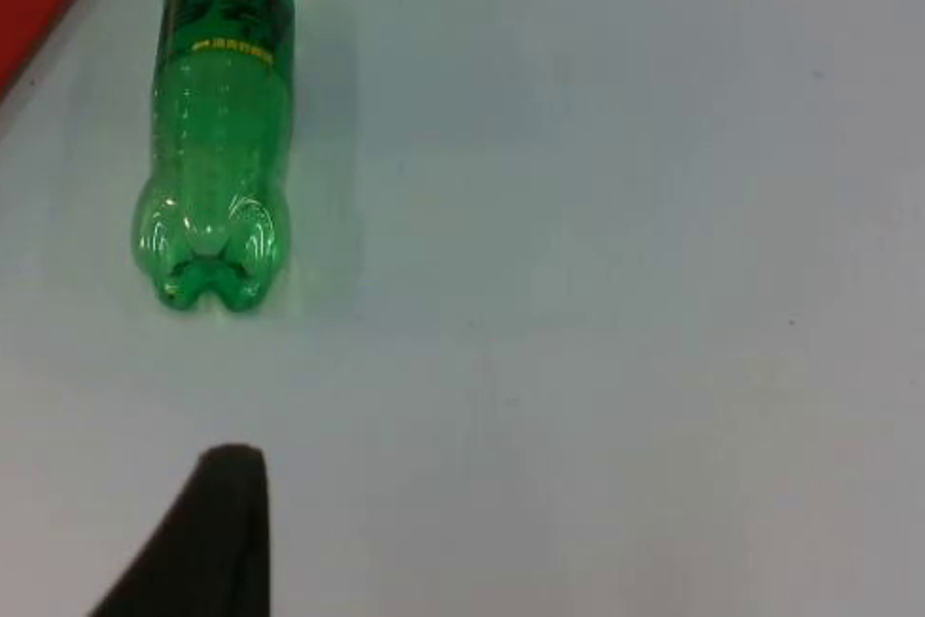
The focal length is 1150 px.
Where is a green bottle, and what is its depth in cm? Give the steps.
Position in the image: (212, 222)
Edge pixels: (154, 94), (290, 97)
Span in pixels = √((290 - 154)² + (97 - 94)²) = 136 px
Physical span ≈ 5.7 cm
Distance from the camera = focal length · physical span / span in pixels = 1150 · 5.7 / 136 = 48.2 cm
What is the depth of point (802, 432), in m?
0.428
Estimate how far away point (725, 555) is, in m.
0.399
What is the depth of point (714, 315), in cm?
46.1
